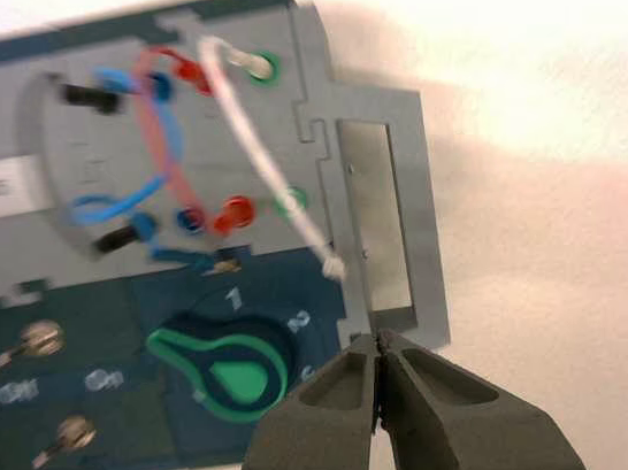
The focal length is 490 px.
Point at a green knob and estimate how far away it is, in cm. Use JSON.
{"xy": [227, 372], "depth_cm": 21.8}
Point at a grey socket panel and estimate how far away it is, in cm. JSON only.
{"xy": [94, 236], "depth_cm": 22.4}
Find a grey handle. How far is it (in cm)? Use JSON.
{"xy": [383, 212], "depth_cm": 29.2}
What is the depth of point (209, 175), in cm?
21.4
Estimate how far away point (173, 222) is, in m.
0.221
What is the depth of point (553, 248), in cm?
30.9
